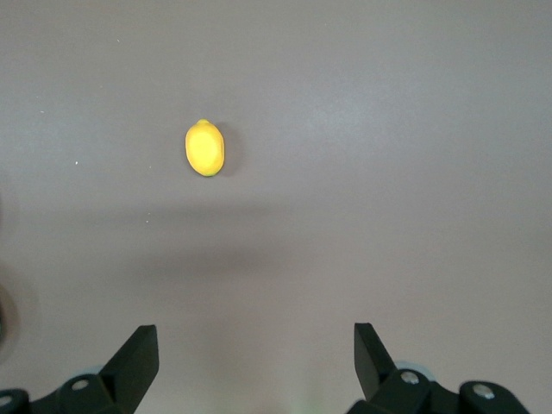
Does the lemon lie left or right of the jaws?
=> Left.
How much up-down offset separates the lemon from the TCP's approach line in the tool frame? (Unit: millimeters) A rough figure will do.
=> 128 millimeters up.
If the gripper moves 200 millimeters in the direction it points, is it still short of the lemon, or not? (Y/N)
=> Y.
